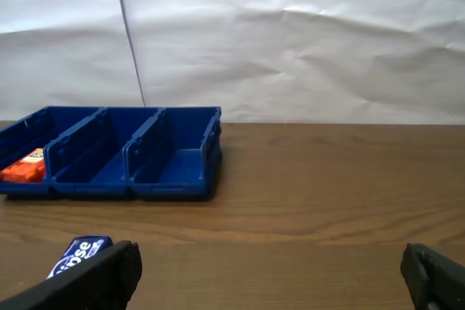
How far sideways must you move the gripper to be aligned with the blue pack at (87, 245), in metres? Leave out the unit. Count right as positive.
-0.193
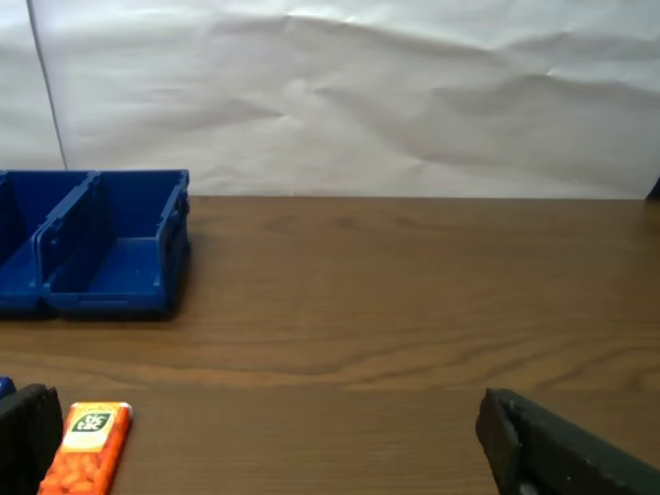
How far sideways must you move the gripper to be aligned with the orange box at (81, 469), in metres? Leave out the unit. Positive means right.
-0.109
